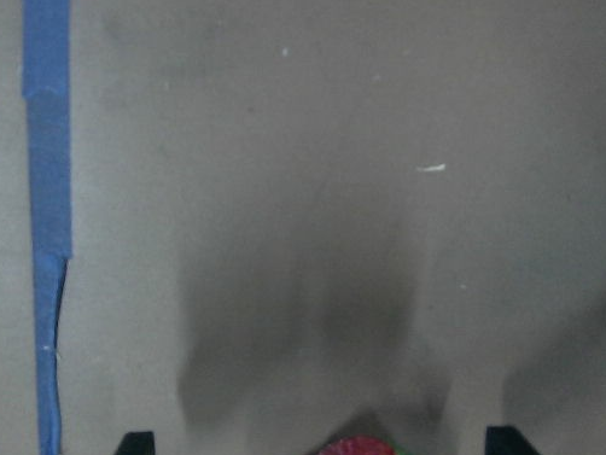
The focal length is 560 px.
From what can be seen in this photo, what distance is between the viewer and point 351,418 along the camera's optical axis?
0.502 feet

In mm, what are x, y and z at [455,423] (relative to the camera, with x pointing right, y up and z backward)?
(42, -54, -154)

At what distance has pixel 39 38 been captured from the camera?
0.121 metres

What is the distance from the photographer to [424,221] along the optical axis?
0.136 m

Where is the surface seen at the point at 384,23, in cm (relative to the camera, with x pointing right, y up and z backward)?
(1.7, 4.4, -12.2)

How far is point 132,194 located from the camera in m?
0.132

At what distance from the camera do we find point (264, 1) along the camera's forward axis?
4.73 inches

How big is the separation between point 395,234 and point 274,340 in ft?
0.136

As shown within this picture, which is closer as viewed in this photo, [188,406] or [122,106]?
[122,106]

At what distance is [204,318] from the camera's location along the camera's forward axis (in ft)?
0.467

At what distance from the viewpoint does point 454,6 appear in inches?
4.79

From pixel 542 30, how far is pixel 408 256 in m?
0.057

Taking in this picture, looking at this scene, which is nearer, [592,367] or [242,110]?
[242,110]

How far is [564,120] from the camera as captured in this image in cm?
13.0

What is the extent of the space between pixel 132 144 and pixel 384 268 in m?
0.067

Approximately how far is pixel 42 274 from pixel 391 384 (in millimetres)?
95

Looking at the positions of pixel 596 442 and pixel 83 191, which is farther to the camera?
pixel 596 442

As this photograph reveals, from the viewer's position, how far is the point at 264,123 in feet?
0.419

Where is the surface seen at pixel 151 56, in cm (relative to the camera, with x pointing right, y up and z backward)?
(-3.3, 3.8, -12.3)

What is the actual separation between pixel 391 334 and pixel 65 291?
0.276 ft
